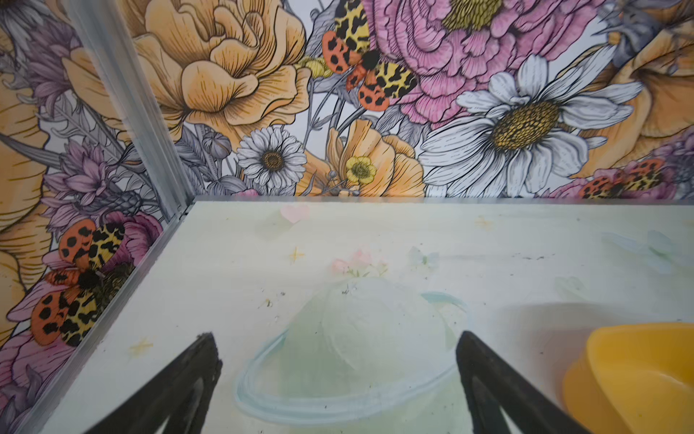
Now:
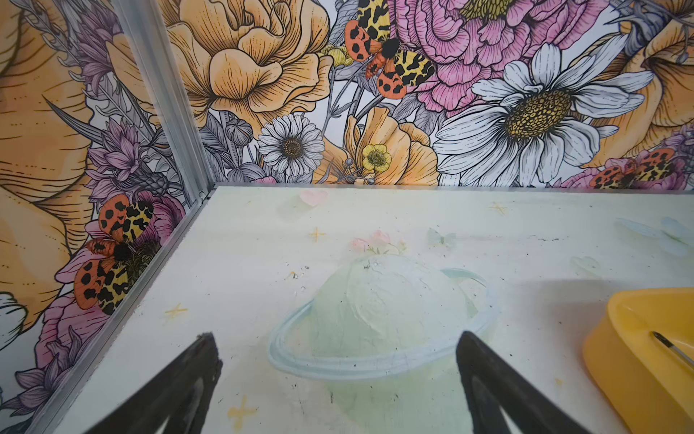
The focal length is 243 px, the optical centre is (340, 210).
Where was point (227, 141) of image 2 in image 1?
[204, 154]
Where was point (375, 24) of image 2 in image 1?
[354, 35]
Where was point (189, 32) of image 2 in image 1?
[157, 44]
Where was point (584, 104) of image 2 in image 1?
[572, 115]
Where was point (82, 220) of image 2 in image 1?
[38, 252]
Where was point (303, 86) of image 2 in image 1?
[281, 99]
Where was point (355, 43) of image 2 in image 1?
[333, 55]
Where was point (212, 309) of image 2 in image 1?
[180, 343]
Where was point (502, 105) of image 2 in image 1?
[488, 117]
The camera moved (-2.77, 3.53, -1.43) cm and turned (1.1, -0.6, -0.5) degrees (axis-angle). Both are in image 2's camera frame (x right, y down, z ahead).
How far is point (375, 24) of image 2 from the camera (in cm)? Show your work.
In image 1: (354, 35)
Lens distortion: small, but non-square pixels can throw off triangulation
Depth by eye ~ 37.1 cm
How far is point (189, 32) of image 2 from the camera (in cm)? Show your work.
In image 1: (157, 44)
Lens distortion: small, but non-square pixels can throw off triangulation
Depth by eye ~ 37.9 cm
